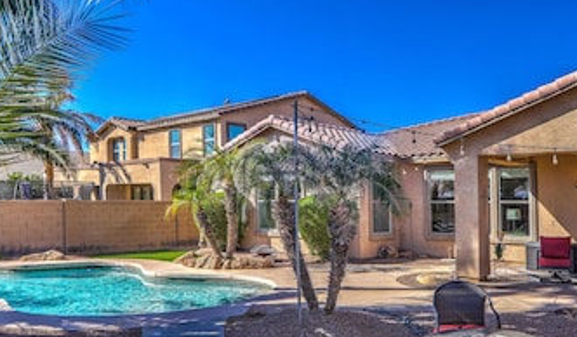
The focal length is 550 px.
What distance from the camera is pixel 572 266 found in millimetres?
13630

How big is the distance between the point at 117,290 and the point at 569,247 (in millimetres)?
13159

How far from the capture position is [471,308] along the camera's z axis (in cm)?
706

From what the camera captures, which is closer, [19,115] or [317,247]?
[19,115]

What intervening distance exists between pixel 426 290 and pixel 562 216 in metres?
5.43

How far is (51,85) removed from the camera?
13.7 ft

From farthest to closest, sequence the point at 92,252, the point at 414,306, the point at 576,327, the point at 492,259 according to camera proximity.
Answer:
the point at 92,252 > the point at 492,259 > the point at 414,306 > the point at 576,327

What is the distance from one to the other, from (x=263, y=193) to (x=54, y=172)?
30590 millimetres

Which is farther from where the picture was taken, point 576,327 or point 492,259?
point 492,259

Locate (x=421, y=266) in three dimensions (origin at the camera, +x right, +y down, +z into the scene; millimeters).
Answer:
(4184, 3085, 16832)

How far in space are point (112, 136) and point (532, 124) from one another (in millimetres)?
30522

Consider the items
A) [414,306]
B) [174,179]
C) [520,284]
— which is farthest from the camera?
[174,179]

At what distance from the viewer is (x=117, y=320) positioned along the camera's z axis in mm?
10725

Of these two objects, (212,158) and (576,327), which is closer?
(576,327)

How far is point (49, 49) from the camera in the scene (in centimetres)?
413

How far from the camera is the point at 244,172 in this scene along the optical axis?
11243mm

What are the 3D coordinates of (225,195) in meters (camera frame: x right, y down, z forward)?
(-2.08, 0.94, 19.00)

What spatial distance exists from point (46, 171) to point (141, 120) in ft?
21.2

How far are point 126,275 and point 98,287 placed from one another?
2034mm

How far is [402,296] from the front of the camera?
12.1 metres

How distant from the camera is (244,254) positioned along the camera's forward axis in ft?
66.5

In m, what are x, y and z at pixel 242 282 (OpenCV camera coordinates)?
(-1.32, 3.39, 16.48)

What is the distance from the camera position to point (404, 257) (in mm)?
18781
